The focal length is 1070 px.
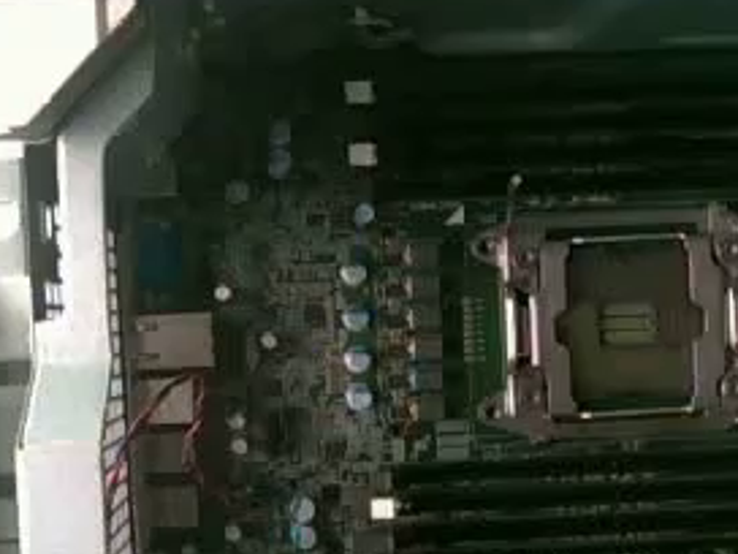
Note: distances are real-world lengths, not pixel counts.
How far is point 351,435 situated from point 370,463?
1.1cm

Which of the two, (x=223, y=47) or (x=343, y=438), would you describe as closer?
(x=223, y=47)

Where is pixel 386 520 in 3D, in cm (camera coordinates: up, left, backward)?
(-7.8, -0.6, -33.7)

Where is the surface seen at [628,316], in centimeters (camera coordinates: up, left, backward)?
(-1.4, -8.7, -36.1)

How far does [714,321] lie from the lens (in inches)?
14.18

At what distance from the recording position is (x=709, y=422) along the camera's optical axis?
0.360m

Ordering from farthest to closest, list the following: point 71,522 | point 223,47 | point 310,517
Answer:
point 310,517 > point 223,47 > point 71,522

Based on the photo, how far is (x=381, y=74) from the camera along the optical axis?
14.01 inches

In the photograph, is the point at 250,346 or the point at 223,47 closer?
the point at 223,47

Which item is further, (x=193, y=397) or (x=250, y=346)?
(x=250, y=346)

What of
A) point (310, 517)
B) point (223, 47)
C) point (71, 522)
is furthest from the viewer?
point (310, 517)

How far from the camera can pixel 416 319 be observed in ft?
1.164

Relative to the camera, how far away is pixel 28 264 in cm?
22.4

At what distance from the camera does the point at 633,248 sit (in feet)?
1.190

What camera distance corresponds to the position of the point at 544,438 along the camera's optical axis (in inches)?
14.06

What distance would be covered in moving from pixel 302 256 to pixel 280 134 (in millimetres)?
41

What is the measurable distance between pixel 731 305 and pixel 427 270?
103 millimetres

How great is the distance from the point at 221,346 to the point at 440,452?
8.2 cm

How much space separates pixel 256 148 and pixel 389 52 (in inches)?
2.10

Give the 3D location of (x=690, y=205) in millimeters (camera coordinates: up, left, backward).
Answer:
(24, -108, -365)

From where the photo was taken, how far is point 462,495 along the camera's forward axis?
1.161 feet

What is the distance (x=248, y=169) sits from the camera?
36.0 cm

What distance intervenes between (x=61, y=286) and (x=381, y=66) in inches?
6.46
